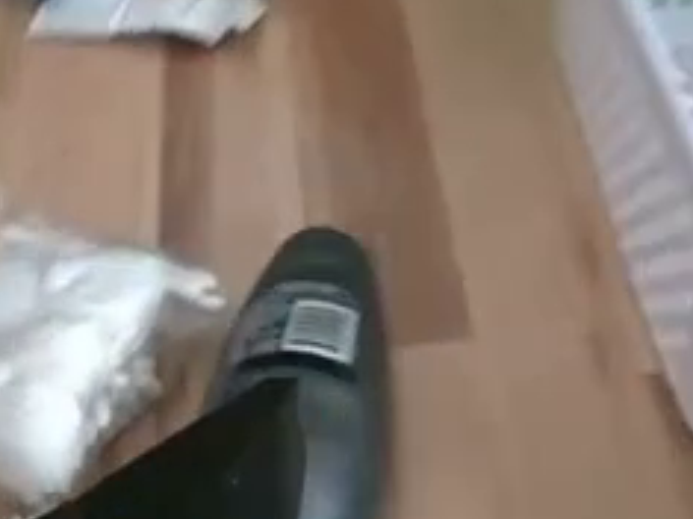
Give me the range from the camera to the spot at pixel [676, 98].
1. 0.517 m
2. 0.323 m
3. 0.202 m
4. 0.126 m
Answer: 3
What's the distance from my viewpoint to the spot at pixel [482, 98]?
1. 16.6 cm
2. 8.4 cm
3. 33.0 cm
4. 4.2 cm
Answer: 3
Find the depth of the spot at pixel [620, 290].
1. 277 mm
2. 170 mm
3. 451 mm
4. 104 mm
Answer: 1
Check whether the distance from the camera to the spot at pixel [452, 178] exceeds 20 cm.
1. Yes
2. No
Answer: 1
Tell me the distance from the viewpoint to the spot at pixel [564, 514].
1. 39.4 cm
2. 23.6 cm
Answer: 2
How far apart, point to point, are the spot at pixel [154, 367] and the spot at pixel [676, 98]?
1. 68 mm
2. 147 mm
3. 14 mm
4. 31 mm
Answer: 2
